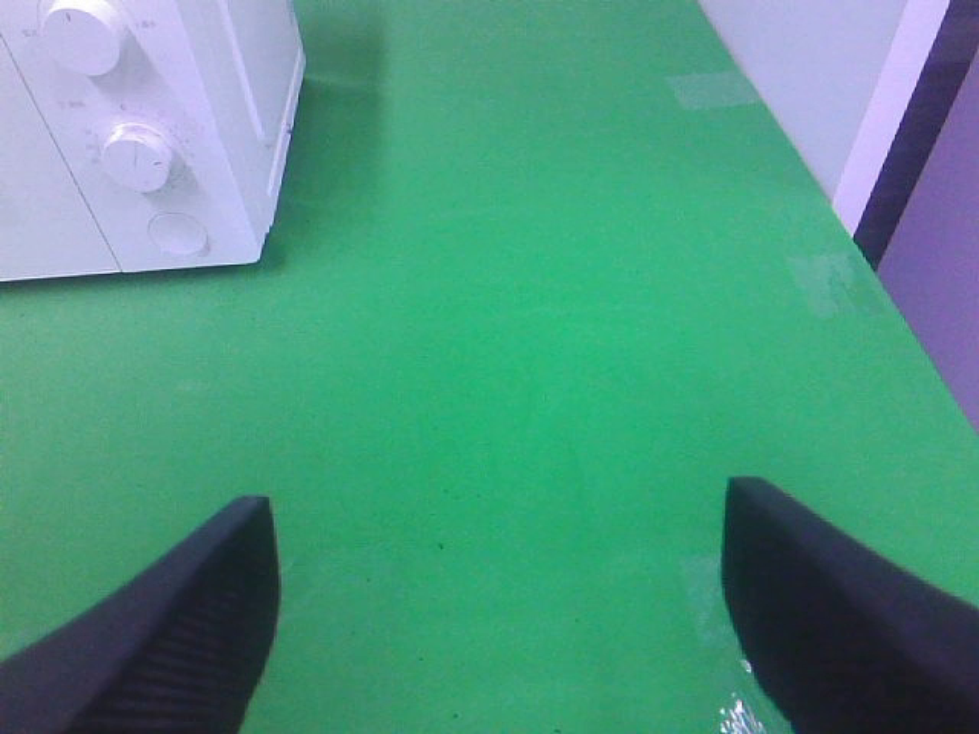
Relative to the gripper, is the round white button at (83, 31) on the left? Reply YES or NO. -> YES.
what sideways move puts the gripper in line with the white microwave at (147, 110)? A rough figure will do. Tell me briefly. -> Estimate: 184 mm to the left.
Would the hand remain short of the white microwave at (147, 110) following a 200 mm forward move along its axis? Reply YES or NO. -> YES.
